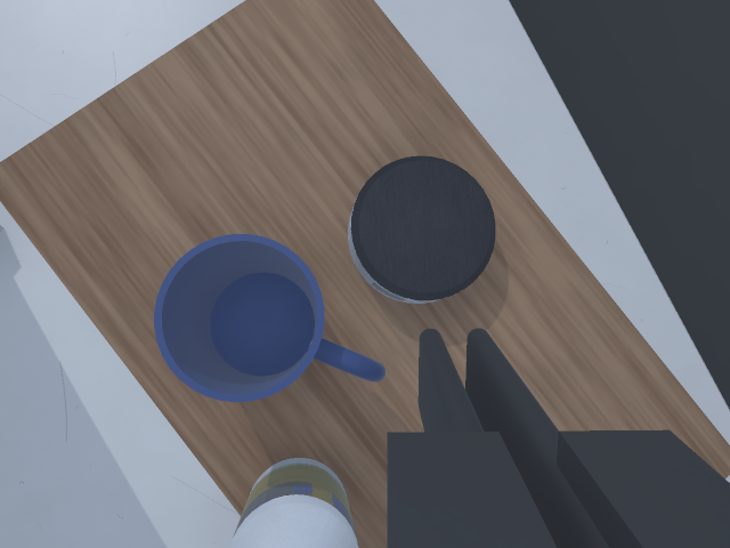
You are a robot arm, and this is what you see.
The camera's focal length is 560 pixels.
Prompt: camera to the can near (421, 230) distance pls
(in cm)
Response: Approximately 32.0 cm.

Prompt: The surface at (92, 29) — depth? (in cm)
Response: Maybe 35.1 cm.

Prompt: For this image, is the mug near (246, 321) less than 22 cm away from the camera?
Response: nope

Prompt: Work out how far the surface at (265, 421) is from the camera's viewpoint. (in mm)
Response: Estimated at 334 mm.

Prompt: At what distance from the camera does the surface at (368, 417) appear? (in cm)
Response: 34.0 cm, roughly.

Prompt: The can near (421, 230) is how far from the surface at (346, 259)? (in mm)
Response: Around 55 mm, point to point.

